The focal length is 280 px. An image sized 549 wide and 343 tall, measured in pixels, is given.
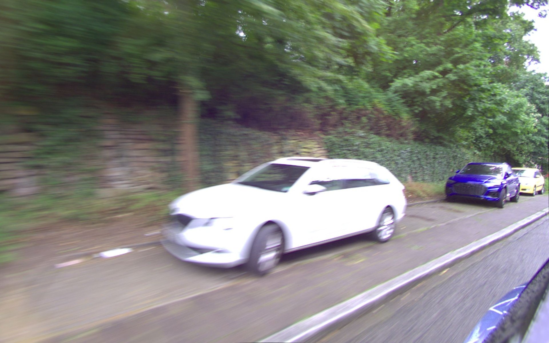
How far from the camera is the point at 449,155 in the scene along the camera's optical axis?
15.7 m

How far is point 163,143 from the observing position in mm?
6292

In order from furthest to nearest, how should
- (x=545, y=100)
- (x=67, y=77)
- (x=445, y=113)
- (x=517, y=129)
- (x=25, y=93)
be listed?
(x=545, y=100) → (x=517, y=129) → (x=445, y=113) → (x=67, y=77) → (x=25, y=93)

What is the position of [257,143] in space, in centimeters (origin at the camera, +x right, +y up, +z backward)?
(-37, 67, -779)

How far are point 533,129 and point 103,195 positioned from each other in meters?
23.8

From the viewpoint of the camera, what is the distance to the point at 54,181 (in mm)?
4972

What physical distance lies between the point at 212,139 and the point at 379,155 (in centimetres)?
693

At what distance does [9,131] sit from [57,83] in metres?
1.09

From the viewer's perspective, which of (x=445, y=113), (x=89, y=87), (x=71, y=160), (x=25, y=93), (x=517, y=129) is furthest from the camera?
(x=517, y=129)

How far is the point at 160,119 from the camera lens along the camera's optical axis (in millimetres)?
6199

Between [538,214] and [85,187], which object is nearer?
[85,187]

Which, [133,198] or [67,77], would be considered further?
[133,198]

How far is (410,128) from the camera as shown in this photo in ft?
42.0

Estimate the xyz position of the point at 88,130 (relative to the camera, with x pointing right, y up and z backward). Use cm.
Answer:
(-341, 68, -531)

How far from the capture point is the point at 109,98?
5.60m

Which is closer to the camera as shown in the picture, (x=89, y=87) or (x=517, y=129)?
(x=89, y=87)

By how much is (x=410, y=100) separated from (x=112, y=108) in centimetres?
1174

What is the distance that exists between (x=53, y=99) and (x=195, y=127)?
2.70m

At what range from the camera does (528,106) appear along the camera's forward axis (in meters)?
20.1

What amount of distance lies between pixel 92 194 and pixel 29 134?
54.5 inches

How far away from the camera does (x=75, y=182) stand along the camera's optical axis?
206 inches

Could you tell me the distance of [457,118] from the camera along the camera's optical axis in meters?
15.5

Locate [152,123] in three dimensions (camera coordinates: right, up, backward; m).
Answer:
(-2.54, 0.93, -6.11)
